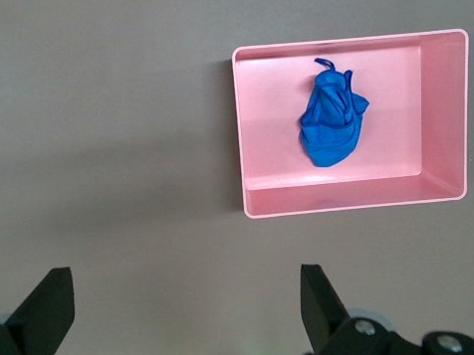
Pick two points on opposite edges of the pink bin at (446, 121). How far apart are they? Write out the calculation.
Actual span ≈ 33.4 cm
Edges: (238, 133), (466, 114)
Span in the image = √((466 − 238)² + (133 − 114)²) = 229 px
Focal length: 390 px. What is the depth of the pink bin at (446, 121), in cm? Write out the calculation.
Depth = focal length × actual span / span in the image = 390 × 33.4 / 229 = 56.9 cm
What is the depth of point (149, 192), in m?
0.648
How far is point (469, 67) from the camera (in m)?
0.620
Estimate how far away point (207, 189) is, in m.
0.648
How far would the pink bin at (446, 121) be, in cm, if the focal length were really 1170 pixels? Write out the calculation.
Depth = focal length × actual span / span in the image = 1170 × 33.4 / 229 = 170.6 cm
